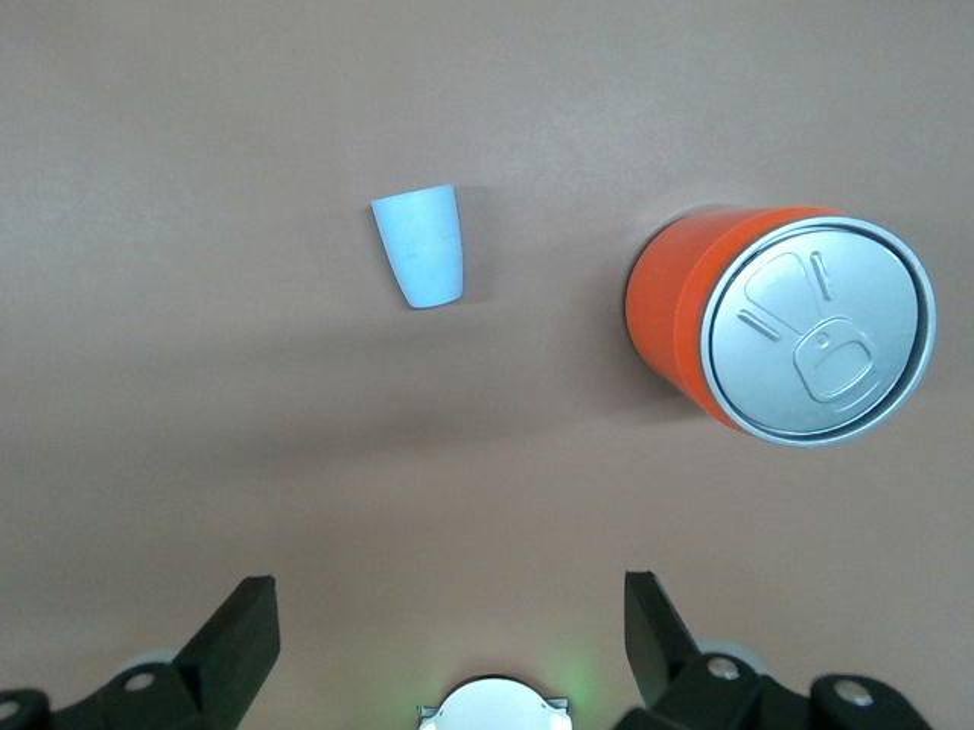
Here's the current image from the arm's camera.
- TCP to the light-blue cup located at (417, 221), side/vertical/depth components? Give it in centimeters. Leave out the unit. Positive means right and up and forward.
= (-5.1, 14.7, 38.4)
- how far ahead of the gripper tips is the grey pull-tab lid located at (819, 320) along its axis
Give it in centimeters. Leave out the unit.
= 25.1
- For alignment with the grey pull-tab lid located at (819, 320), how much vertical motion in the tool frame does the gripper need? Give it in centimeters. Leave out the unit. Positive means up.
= 6.4
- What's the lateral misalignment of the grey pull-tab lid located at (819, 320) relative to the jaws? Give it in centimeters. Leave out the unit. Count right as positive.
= 24.2
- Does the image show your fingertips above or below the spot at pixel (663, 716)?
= above
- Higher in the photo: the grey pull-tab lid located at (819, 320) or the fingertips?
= the grey pull-tab lid located at (819, 320)
